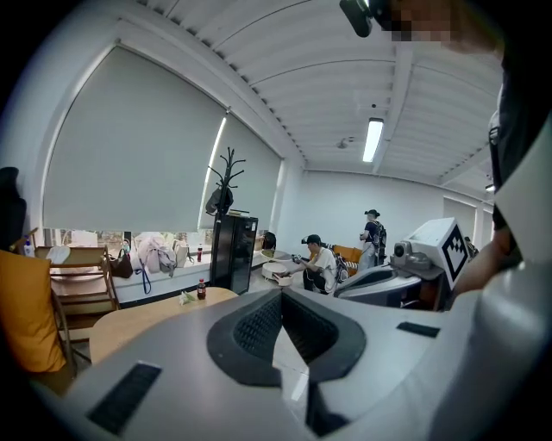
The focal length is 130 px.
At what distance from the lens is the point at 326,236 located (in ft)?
11.318

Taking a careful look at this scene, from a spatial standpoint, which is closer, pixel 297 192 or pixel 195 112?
pixel 195 112

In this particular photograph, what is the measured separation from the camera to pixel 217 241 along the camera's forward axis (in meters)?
1.305

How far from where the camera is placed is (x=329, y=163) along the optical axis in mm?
3491

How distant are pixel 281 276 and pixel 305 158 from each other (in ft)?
10.670

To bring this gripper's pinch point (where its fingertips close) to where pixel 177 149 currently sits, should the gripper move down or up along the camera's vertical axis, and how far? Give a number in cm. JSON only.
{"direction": "up", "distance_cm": 88.0}

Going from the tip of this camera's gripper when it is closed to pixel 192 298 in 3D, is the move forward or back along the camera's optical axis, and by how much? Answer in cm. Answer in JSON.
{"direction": "forward", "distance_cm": 61.6}

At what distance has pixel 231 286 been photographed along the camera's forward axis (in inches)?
56.67

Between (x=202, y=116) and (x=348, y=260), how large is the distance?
4021 millimetres

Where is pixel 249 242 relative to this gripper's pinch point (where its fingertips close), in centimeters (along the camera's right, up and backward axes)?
(-35.8, -21.5, -152.6)

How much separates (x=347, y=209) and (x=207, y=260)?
11.147 feet

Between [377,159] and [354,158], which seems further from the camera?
[354,158]

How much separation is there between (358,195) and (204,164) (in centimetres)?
355.8

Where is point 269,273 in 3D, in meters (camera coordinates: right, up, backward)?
(-0.132, -0.924, -2.216)

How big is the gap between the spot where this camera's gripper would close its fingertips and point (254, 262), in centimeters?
253.3

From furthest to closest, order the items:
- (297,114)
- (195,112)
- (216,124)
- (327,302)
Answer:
(297,114), (216,124), (195,112), (327,302)

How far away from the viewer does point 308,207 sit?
147.22 inches

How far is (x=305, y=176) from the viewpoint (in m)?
3.876

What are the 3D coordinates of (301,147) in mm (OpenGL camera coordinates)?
(625, 1898, -3037)

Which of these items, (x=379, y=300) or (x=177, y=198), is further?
(x=177, y=198)

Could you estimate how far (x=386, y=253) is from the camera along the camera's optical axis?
2672 millimetres

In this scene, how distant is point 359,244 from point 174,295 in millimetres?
3850

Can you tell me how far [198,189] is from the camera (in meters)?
1.524

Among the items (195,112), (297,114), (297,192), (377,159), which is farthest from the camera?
(297,192)

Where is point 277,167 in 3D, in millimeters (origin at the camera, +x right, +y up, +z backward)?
(7, 1311, -3002)

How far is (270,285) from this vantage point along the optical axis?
2043 mm

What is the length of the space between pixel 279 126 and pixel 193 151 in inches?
68.55
